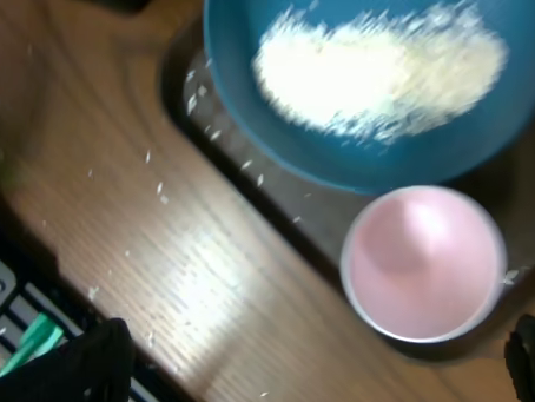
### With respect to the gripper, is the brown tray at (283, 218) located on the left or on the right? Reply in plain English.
In this image, the brown tray at (283, 218) sits on the gripper's left.

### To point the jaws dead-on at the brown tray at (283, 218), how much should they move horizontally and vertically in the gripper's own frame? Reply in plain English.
The in-plane displacement from the gripper axis to the brown tray at (283, 218) amounts to 2.3 cm to the left and 4.7 cm down.

